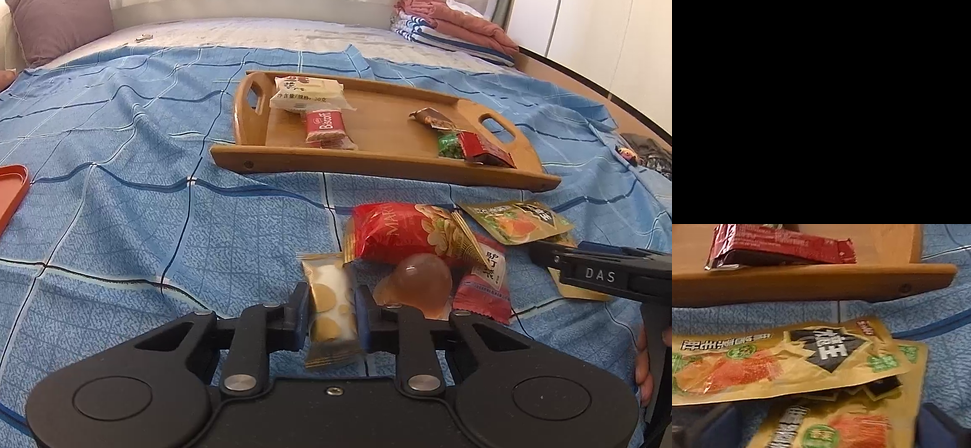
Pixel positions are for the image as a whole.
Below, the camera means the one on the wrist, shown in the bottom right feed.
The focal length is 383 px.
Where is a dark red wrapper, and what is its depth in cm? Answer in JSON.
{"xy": [782, 246], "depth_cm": 22.7}
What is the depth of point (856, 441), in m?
0.143
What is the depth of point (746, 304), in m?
0.224
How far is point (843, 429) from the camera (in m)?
0.148
